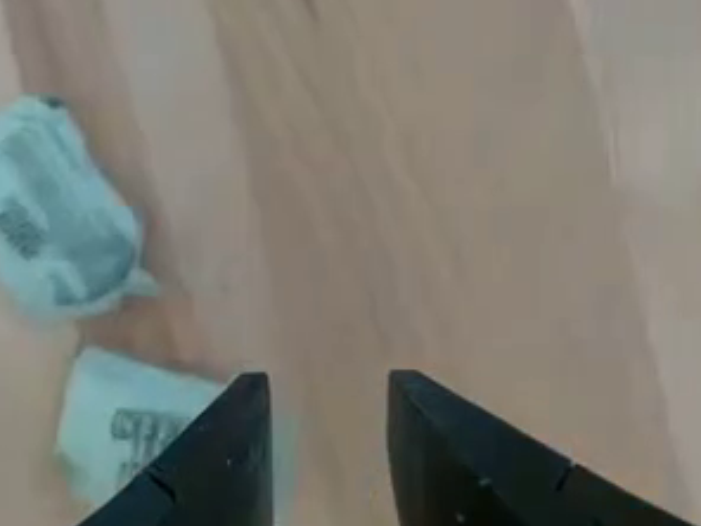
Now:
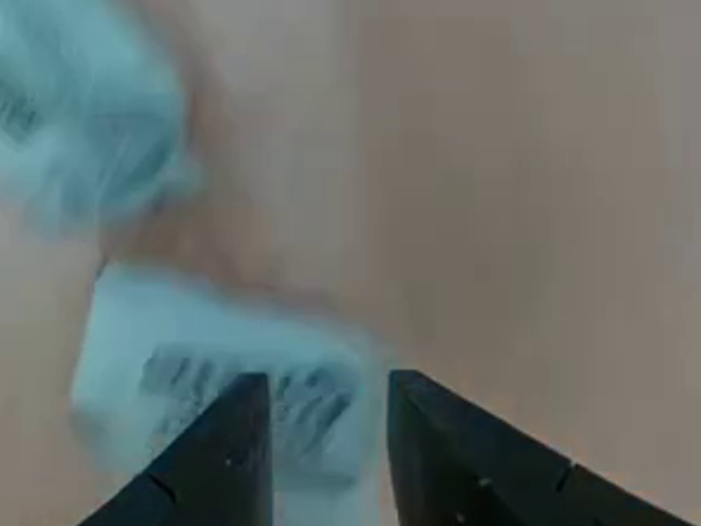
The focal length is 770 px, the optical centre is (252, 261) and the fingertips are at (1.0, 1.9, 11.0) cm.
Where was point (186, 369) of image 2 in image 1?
[140, 424]
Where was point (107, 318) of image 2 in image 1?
[83, 386]
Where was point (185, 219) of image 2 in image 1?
[142, 314]
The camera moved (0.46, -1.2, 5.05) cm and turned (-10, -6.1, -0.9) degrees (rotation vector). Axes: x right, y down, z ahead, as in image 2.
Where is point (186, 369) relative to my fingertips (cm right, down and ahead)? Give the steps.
Same point in image 1: (140, 424)
Lens distortion: small
With the camera's turn undone = (140, 424) rotated by (10, 6.1, 0.9) degrees = (223, 285)
Shift in y = 285 − 369 = -84 px
Pixels from centre = 285 − 261 = 24 px
Depth = (focal length × move down − pixels from centre × move ahead) ÷ shift = (770 × (-1.2) − 24 × 5.05) ÷ (-84) = (-924 − 121.2) ÷ (-84) = -1045.2 ÷ (-84) = 12.4 cm
Right of the camera = (x − centre x) × depth ÷ focal length = (186 − 252) × 12.4 ÷ 770 = -1.1 cm
Down from the camera = (y − centre y) × depth ÷ focal length = (369 − 261) × 12.4 ÷ 770 = 1.7 cm
From the fingertips = (right, down, depth) − fingertips = (-1.1, 1.7, 12.4) − (1.0, 1.9, 11.0) = (-2.1, -0.2, 1.4) cm
Would the fingertips close on that exact spot? maybe
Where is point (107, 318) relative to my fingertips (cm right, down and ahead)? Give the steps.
Same point in image 1: (83, 386)
Lens distortion: small
With the camera's turn undone = (83, 386) rotated by (10, 6.1, 0.9) degrees = (168, 247)
Shift in y = 247 − 318 = -71 px
Pixels from centre = 247 − 261 = -14 px
Depth = (focal length × move down − pixels from centre × move ahead) ÷ shift = (770 × (-1.2) − (-14) × 5.05) ÷ (-71) = (-924 − (-70.7)) ÷ (-71) = -853.3 ÷ (-71) = 12.0 cm
Right of the camera = (x − centre x) × depth ÷ focal length = (107 − 252) × 12.0 ÷ 770 = -2.3 cm
Down from the camera = (y − centre y) × depth ÷ focal length = (318 − 261) × 12.0 ÷ 770 = 0.9 cm
From the fingertips = (right, down, depth) − fingertips = (-2.3, 0.9, 12.0) − (1.0, 1.9, 11.0) = (-3.3, -1.0, 1.0) cm
Would the fingertips close on that exact spot? maybe
